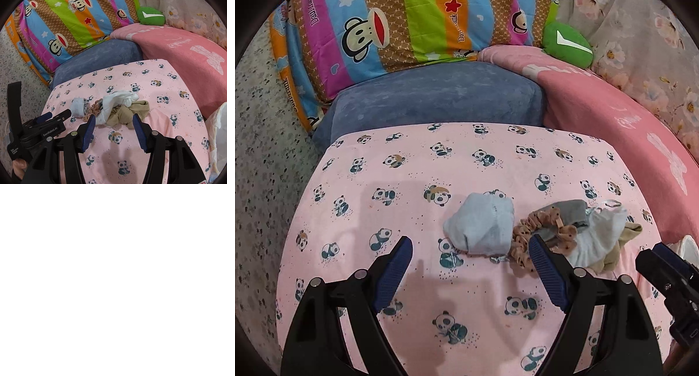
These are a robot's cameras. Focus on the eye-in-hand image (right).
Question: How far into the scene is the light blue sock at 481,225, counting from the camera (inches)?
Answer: 6.2 inches

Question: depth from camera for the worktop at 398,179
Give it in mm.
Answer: 238 millimetres

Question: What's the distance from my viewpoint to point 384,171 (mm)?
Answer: 248 millimetres

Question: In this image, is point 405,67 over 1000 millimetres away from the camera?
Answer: no

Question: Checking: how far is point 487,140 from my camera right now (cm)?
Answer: 29.2 centimetres

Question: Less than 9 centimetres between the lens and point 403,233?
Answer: no

